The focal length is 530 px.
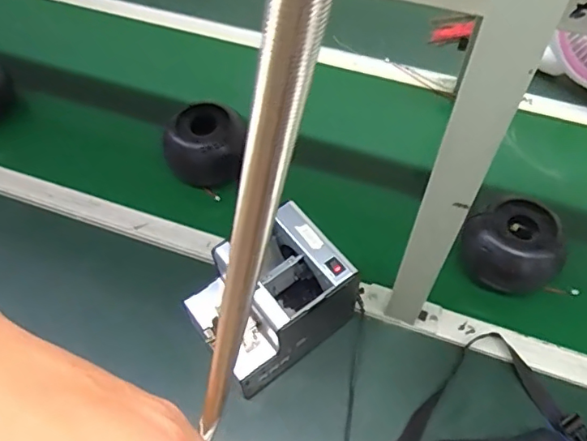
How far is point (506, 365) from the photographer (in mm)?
691

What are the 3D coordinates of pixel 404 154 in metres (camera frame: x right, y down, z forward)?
(0.201, -0.120, 0.960)

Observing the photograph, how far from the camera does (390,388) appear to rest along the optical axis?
674mm

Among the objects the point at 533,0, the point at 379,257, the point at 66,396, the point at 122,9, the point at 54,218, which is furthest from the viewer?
the point at 122,9

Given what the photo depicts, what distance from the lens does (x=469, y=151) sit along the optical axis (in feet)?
1.341

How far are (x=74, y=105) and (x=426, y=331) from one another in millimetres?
816

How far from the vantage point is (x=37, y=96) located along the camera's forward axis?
1.062 m

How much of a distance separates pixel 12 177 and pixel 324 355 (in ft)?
2.023

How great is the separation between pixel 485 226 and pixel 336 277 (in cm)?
24.3

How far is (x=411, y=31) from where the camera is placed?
103.0 cm

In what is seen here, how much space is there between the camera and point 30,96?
1050 millimetres

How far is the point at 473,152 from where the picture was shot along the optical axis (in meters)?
0.409

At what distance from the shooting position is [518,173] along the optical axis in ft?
3.707

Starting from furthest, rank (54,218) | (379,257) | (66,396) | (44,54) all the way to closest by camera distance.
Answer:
(44,54)
(379,257)
(54,218)
(66,396)

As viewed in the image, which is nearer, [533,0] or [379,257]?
[533,0]

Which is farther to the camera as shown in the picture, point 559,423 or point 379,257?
point 379,257

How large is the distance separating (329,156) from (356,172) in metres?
0.051

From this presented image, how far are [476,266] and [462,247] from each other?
1.24 inches

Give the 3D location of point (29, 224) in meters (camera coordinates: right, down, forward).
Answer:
(-0.404, 0.007, 0.811)

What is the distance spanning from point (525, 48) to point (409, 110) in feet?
2.102

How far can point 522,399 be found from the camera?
0.669m

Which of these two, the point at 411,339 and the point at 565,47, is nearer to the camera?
the point at 411,339

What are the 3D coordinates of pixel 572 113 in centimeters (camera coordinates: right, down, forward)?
(49.4, -19.0, 93.8)
